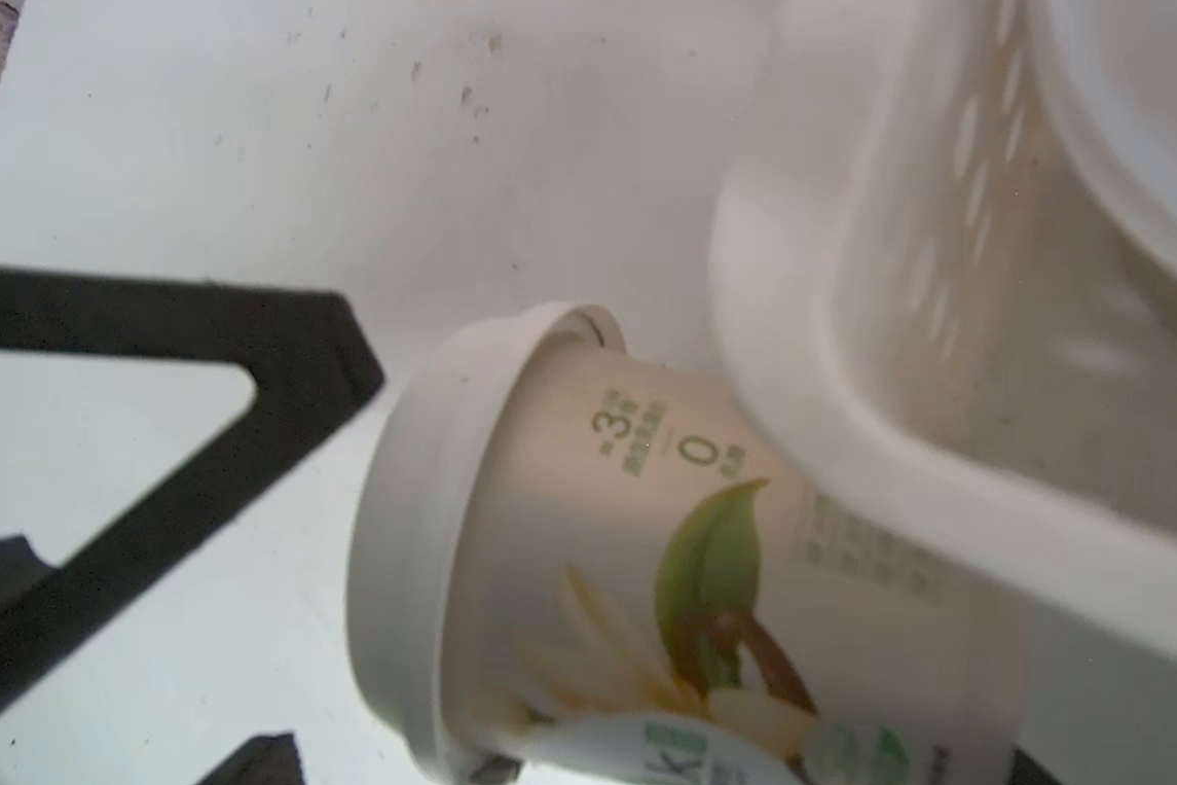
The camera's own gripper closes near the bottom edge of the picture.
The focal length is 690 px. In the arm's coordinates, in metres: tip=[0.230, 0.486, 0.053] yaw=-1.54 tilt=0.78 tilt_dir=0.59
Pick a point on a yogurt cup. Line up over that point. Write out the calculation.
Yogurt cup: pixel (577, 452)
Spot straight below the gripper: (722, 702)
Offset right in the image ≈ 0.006 m (measured parallel to the ground, though from here the point appears left of the landing spot)
Offset up in the image ≈ 0.040 m
Image right, in the arm's axes = (cos(yaw), sin(yaw)) = (cos(-1.54), sin(-1.54)) = (0.031, -1.000)
Image up, in the arm's axes = (-sin(yaw), cos(yaw)) = (1.000, 0.031)
Move = offset right × image right + offset up × image up = 0.006 × (0.031, -1.000) + 0.040 × (1.000, 0.031) = (0.040, -0.005) m
Target = tip + move = (0.230, 0.486) + (0.040, -0.005) = (0.270, 0.481) m
Length of the move = √(0.040² + (-0.005)²) = 0.040 m
Lined up before the move (within 0.02 m)? 0.040 ≥ 0.02, so no
